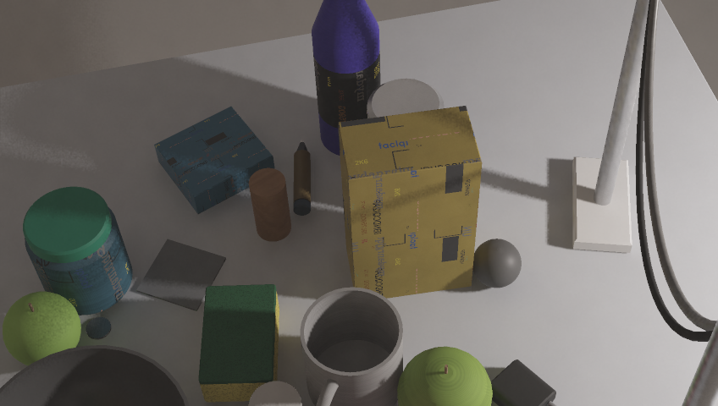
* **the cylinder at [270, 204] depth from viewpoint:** 98.6 centimetres
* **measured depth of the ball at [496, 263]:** 96.1 centimetres
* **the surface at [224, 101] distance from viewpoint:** 113.9 centimetres
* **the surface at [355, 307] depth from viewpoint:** 91.9 centimetres
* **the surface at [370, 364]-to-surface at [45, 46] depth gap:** 155.7 centimetres
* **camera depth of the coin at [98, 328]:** 97.7 centimetres
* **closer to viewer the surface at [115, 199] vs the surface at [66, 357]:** the surface at [66, 357]
